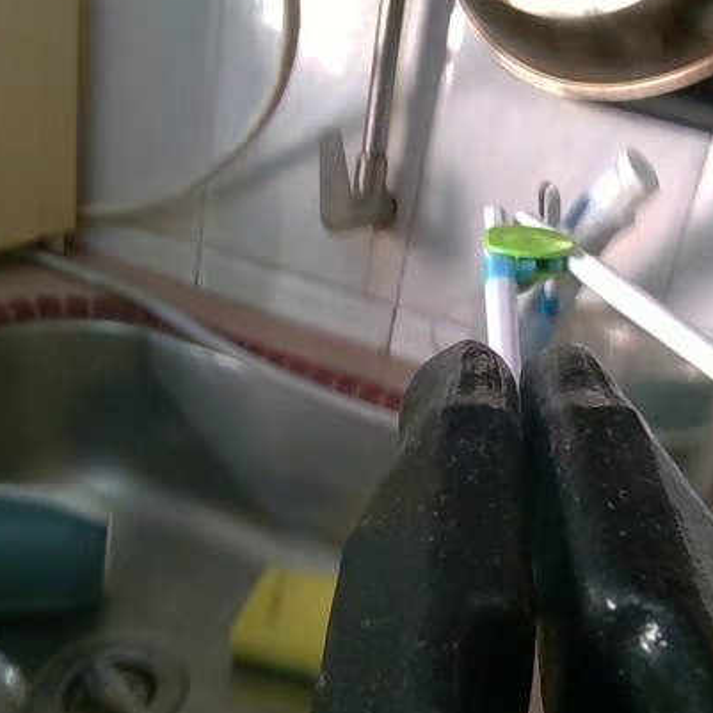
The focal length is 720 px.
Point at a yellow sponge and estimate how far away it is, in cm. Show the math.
Pixel: (281, 621)
Opposite edges: (272, 669), (290, 571)
Apparent span = sqrt((290 - 272)**2 + (669 - 571)**2) = 100 px
Actual span ~ 6.4 cm
Distance = focal length * actual span / apparent span = 720 * 6.4 / 100 = 46.1 cm
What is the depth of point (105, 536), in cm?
44.2
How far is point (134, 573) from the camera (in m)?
0.493
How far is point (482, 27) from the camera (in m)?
0.452
